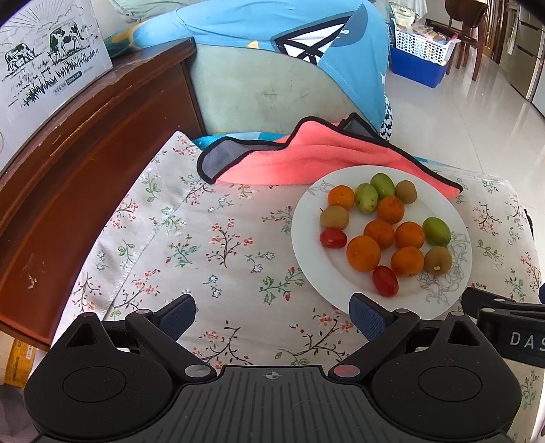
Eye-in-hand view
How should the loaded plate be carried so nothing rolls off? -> Keep it level and move slowly
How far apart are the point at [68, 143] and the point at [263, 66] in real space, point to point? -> 28.2 centimetres
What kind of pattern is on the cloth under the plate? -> Small flowers and leaves
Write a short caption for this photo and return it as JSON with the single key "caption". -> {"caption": "A black robot gripper above a floral cloth with a white plate of small round fruit-like items and a pink item with black edging"}
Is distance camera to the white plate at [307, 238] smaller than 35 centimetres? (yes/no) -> yes
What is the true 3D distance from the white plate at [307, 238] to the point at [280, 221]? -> 4.6 centimetres
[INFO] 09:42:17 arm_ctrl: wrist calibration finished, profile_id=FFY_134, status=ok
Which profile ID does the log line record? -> FFY_134
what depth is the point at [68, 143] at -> 18.4 centimetres
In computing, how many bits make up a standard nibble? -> Four bits
